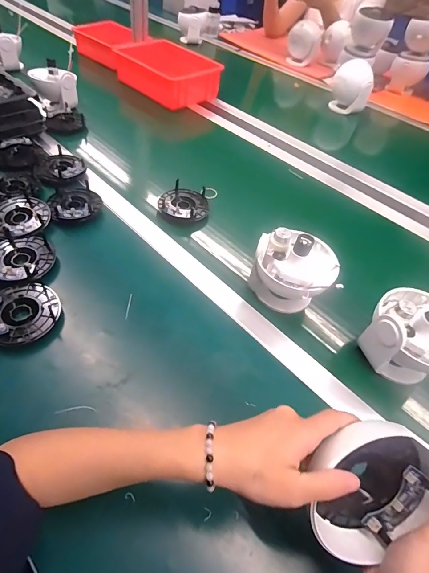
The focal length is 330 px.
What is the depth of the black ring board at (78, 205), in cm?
63.1
